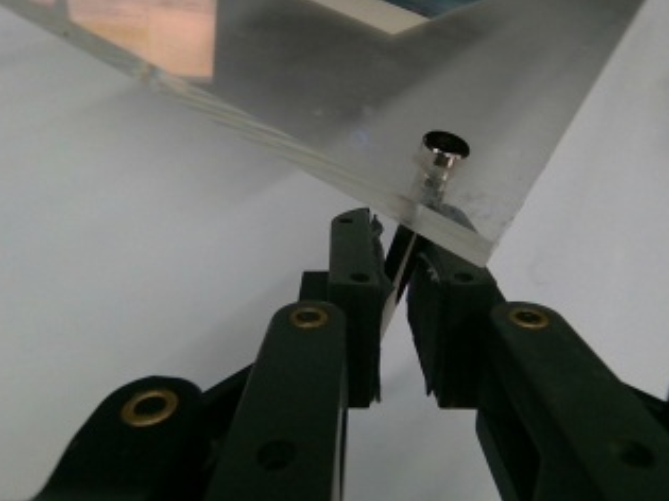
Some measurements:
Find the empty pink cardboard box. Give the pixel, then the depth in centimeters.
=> No empty pink cardboard box in this image.
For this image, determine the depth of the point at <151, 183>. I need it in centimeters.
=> 17.0 cm.
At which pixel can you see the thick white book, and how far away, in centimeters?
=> Not visible.
